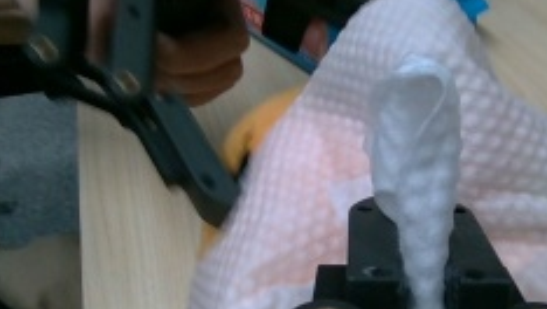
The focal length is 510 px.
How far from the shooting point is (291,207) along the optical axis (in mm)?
103

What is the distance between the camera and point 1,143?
1586 millimetres

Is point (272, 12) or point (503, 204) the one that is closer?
point (503, 204)

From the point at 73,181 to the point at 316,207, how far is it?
1.394m

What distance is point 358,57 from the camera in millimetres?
105

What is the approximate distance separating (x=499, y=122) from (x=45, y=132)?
1649mm

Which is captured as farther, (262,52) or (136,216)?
(262,52)

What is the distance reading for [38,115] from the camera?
166.1 centimetres

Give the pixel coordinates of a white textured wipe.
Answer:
(468, 176)

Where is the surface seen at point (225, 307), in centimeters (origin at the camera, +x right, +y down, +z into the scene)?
(-0.9, 2.8, 9.5)

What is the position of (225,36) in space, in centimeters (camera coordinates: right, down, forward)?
(-1.9, -4.9, 22.3)

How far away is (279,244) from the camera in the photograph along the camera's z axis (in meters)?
0.098

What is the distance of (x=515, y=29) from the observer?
1.131 feet

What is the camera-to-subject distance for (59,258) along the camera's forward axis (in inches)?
14.43

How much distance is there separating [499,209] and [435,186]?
24 mm

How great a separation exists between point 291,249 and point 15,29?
0.243 metres

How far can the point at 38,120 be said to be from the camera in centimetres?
164.6

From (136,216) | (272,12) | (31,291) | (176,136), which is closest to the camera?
(176,136)
